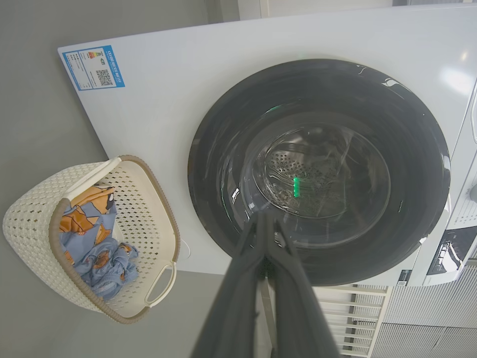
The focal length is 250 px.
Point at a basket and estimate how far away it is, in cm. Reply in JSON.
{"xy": [145, 227], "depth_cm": 55.6}
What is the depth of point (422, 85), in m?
0.342
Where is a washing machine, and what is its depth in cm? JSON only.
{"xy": [344, 120], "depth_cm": 39.7}
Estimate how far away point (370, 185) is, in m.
0.482
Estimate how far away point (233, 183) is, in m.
0.471
